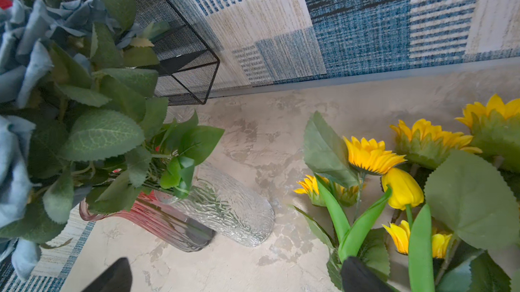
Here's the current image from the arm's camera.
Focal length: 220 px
the sunflower at pixel (370, 158) lateral position vs fingertips:
161 millimetres right
fingertips to the sunflower at pixel (370, 158) along approach axis:
178 millimetres
